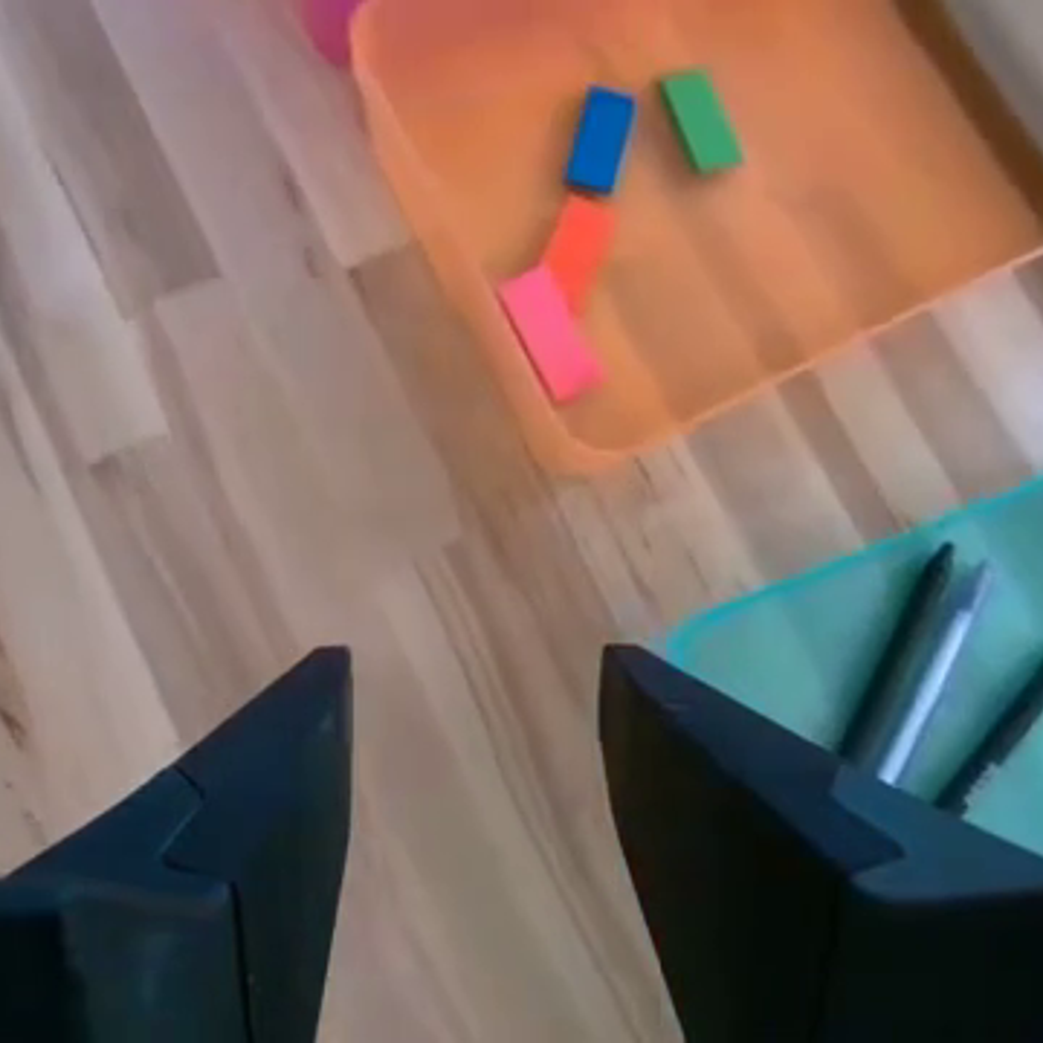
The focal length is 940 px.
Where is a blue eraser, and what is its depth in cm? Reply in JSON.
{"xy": [604, 128], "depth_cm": 38.6}
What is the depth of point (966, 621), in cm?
35.1
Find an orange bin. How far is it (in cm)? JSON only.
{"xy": [966, 128], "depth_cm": 40.1}
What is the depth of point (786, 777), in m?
0.073
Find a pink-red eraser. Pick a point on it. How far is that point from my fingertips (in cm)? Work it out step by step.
Where the fingertips would meet: pixel (491, 683), depth: about 10.9 cm
Pink-red eraser: pixel (534, 299), depth: about 36.4 cm
Ahead = object depth - fingertip depth = 36.4 - 10.9 = 25.5 cm
Right of the fingertips: about 4.2 cm
Down from the fingertips: about -10.5 cm
Total distance = sqrt(ahead^2 + right^2 + down^2) = sqrt(25.5^2 + 4.2^2 + (-10.5)^2) = 27.9 cm
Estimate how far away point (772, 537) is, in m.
0.364
